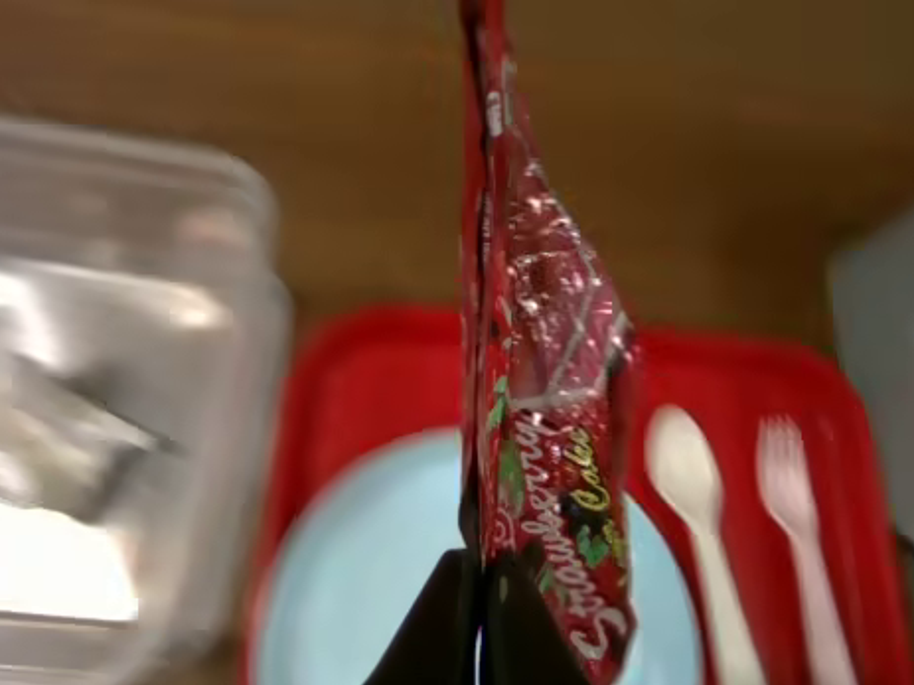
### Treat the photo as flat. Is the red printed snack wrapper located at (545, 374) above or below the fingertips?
above

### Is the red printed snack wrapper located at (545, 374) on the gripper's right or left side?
right

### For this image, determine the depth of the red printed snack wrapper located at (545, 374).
4.7 in

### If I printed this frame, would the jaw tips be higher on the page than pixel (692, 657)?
yes

